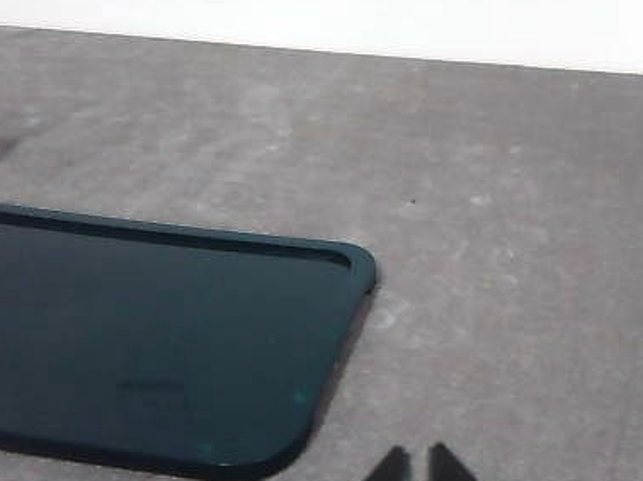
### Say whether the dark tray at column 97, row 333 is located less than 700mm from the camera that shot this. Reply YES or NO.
YES

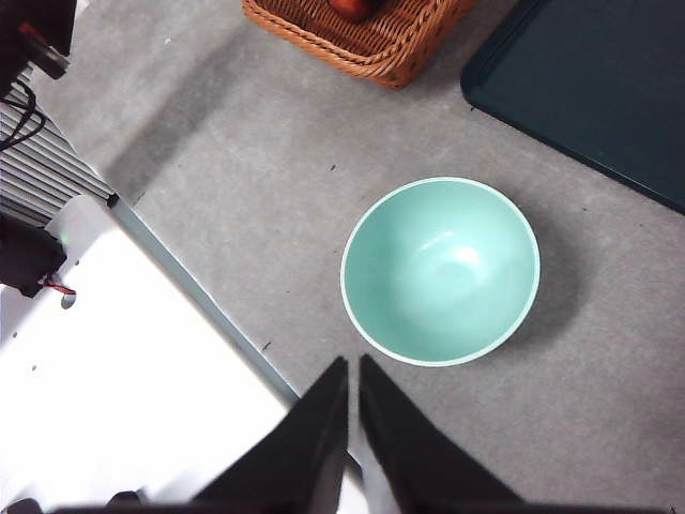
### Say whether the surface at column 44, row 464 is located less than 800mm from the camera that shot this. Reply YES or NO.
YES

